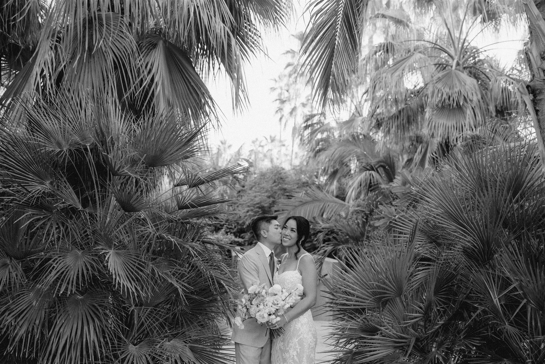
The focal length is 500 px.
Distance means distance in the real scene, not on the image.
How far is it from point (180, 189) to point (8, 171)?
4.58 feet

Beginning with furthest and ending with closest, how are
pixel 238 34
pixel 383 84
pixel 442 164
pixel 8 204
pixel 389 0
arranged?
pixel 389 0, pixel 383 84, pixel 238 34, pixel 442 164, pixel 8 204

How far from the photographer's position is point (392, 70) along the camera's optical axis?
12383 mm

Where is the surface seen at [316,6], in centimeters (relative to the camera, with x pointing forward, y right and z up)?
(667, 58, 235)

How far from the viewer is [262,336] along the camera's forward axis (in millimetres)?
4602

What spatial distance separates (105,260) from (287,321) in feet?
6.04

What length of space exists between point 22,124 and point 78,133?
0.47 metres

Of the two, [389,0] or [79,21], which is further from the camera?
[389,0]

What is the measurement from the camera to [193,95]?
6.25 metres

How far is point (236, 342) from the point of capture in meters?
4.54

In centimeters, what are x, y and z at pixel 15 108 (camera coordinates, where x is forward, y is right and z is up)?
(475, -246, 70)

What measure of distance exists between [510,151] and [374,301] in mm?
1552

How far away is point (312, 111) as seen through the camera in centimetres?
3878

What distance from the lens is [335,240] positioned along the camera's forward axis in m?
12.8

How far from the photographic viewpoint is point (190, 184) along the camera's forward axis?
14.5ft

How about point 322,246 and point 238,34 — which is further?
point 322,246

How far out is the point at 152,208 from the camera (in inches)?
161

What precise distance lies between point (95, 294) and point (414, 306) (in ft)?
7.87

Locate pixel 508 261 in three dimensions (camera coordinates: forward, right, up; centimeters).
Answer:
(333, 158, -53)

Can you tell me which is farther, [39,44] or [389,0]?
[389,0]

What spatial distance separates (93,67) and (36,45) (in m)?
2.05

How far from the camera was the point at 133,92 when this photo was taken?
6113 millimetres

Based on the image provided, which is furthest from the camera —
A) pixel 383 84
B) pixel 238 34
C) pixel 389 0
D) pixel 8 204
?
pixel 389 0
